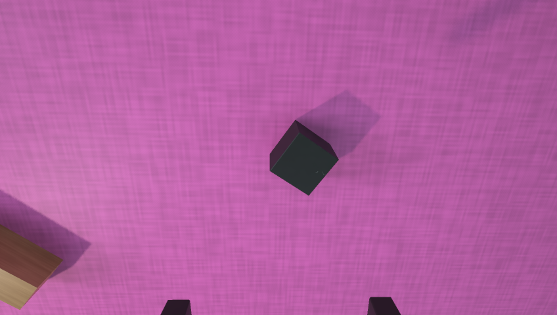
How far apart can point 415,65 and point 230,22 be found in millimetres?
143

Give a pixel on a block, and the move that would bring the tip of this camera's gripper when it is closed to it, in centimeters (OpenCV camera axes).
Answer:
(302, 158), offset (1.7, -6.1, 9.8)

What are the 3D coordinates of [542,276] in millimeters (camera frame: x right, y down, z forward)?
(274, 124, 317)

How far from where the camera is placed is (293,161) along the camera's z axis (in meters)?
0.222

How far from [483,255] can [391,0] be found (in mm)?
259

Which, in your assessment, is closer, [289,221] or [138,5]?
[138,5]

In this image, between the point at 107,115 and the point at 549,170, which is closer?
the point at 107,115

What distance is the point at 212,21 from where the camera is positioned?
0.220 m

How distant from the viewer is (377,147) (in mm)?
259

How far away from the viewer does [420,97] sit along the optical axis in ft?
0.801

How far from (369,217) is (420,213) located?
4.7cm

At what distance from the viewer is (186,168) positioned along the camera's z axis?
0.261 meters

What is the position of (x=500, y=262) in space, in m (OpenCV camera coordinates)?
(0.225, 0.106, 0.308)

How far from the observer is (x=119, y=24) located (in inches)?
8.62

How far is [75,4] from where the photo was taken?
0.214m

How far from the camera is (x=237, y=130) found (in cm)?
25.0

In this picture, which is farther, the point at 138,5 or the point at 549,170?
the point at 549,170

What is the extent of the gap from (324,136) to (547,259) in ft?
0.883
